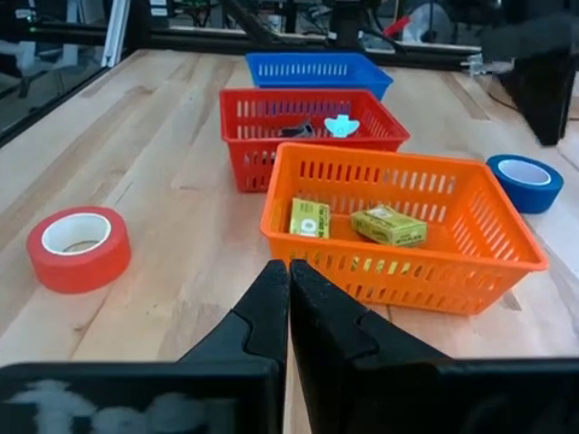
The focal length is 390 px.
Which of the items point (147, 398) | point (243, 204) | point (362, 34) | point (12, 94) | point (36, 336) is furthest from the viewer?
point (12, 94)

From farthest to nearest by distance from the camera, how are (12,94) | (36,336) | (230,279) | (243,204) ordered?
(12,94)
(243,204)
(230,279)
(36,336)

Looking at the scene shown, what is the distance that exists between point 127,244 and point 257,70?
0.322 metres

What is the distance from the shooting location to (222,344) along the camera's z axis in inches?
2.46

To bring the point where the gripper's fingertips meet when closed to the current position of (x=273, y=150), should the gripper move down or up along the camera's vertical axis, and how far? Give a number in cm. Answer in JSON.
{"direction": "up", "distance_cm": 7.1}

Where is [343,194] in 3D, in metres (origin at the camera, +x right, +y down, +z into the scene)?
(0.042, -0.018, 0.314)

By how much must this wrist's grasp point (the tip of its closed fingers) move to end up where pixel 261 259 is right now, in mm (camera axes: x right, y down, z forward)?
(-22, 12, 170)

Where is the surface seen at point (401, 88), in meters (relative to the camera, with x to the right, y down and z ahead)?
(0.164, -0.190, 0.593)

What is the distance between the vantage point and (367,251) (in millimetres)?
216

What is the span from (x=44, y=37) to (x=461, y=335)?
0.814 m

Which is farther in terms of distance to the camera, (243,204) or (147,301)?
(243,204)

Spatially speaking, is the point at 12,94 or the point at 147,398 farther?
the point at 12,94

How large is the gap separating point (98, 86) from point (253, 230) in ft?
1.231

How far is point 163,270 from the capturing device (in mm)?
263

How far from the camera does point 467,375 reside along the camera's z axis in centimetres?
3.6

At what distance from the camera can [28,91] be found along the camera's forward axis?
2518mm

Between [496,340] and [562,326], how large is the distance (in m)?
0.049

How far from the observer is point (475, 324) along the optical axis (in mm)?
251

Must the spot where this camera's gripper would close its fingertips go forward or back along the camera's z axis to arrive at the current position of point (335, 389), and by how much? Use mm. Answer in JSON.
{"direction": "back", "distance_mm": 45}

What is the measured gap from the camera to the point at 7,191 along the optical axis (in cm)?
31.6

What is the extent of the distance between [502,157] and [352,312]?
14.54 inches

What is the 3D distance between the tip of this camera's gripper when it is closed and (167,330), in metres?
0.145

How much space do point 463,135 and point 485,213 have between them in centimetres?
23.6

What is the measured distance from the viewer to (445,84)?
0.620m

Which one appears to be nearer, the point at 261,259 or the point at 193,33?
the point at 261,259

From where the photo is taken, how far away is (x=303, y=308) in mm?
83

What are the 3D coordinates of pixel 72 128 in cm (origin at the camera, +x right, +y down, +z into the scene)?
(-24.1, -9.9, 41.7)
